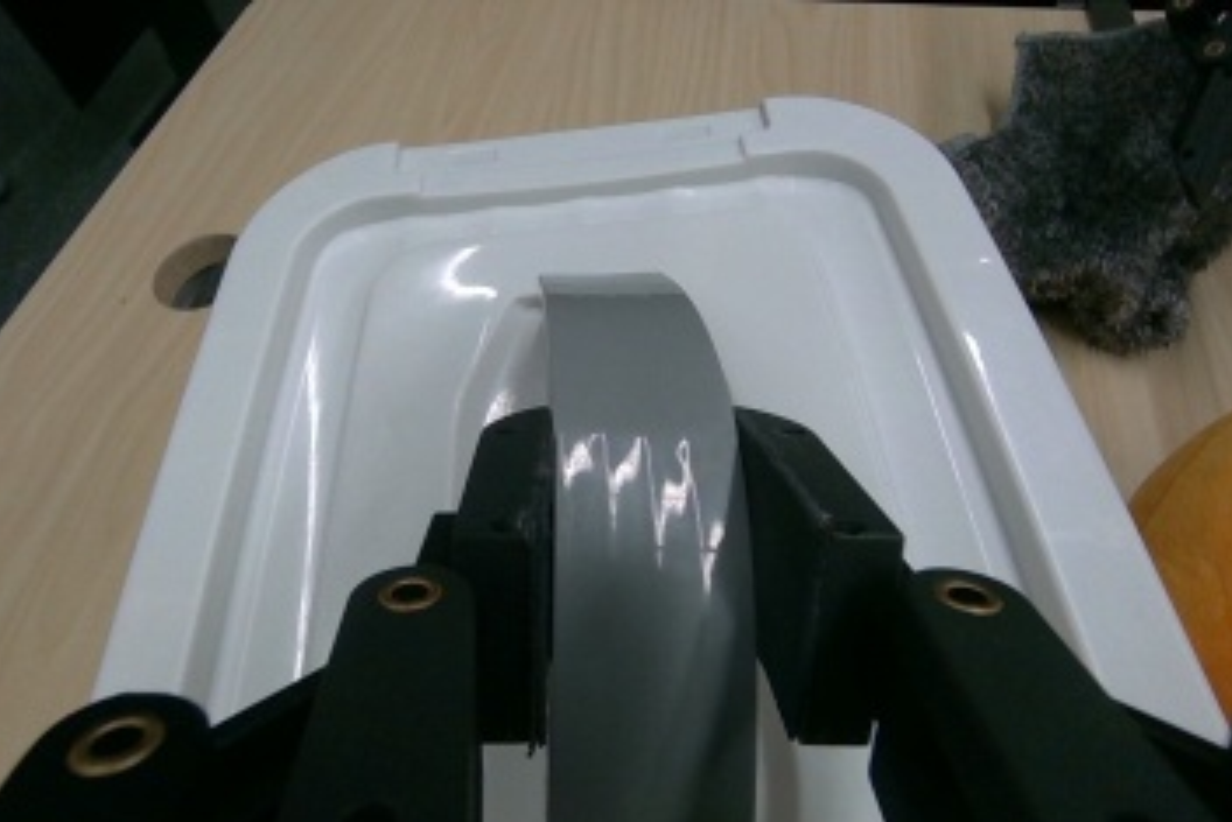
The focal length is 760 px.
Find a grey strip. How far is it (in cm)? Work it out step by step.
Pixel: (652, 592)
Edges: (559, 558), (748, 557)
Size in pixels = sqrt((748 - 559)**2 + (558 - 557)**2) = 189 px
Real size ~ 2.2 cm
Distance from the camera = focal length * real size / size in pixels = 760 * 2.2 / 189 = 8.8 cm
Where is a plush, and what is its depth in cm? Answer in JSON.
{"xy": [1226, 498], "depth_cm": 18.4}
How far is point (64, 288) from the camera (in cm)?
36.8
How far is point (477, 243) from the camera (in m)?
0.200
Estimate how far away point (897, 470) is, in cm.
15.6
